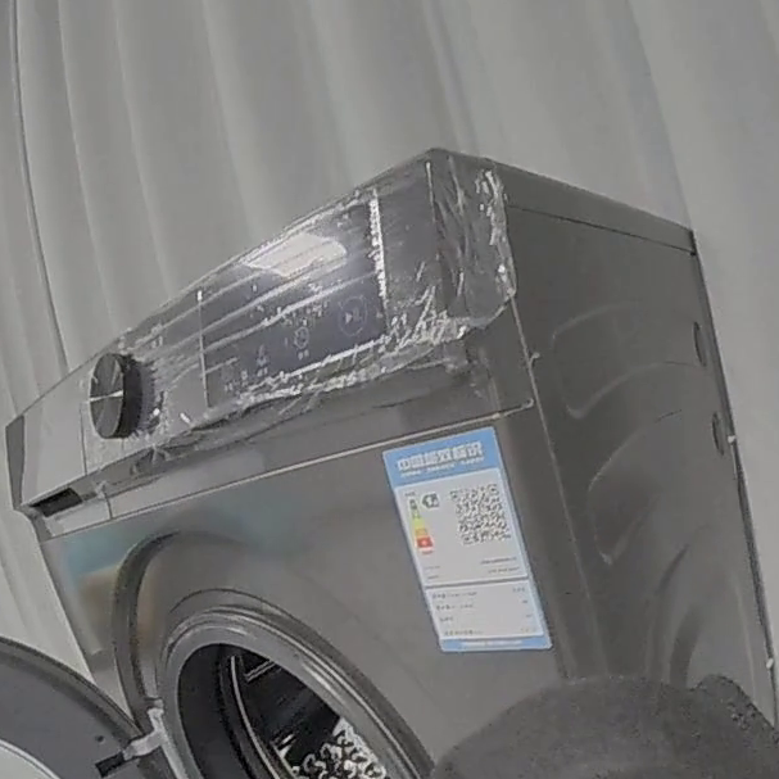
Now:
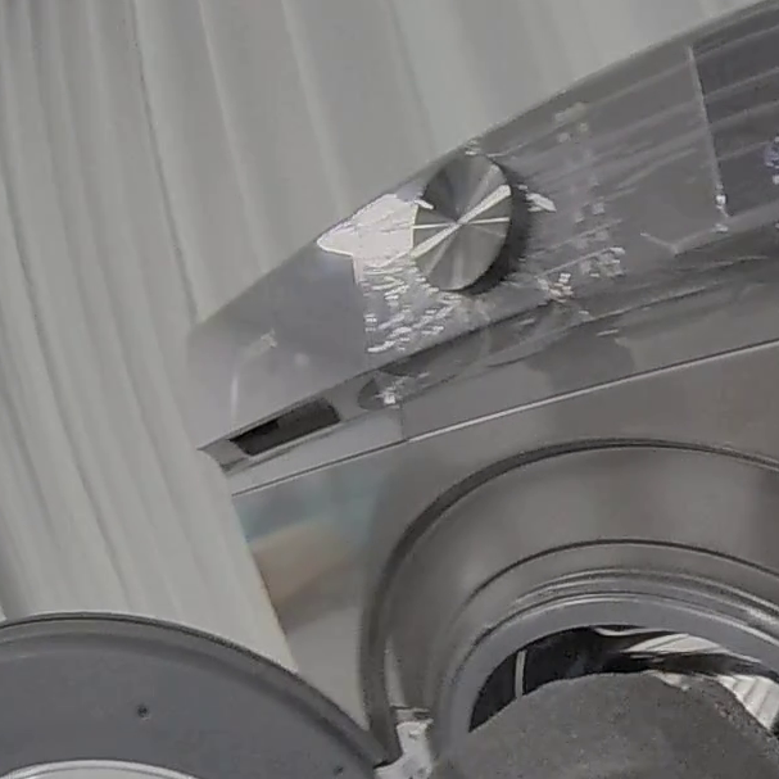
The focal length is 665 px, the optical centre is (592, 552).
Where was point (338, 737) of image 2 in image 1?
[102, 716]
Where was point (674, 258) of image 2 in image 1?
[192, 430]
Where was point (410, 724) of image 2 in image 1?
[155, 709]
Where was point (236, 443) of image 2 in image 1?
[34, 508]
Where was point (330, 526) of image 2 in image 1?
[82, 573]
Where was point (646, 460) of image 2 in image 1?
[216, 542]
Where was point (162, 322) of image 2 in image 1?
[38, 359]
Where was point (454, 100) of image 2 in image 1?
[251, 191]
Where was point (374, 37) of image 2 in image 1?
[197, 126]
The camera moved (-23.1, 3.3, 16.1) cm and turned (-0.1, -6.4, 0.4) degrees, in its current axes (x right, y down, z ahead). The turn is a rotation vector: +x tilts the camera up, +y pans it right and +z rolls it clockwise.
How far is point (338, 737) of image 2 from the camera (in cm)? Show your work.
Same point in image 1: (102, 716)
Lens distortion: too large to triangulate
Depth by eye ≈ 41.1 cm
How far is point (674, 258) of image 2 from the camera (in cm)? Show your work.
Same point in image 1: (192, 430)
Lens distortion: too large to triangulate
Depth by eye ≈ 22.8 cm
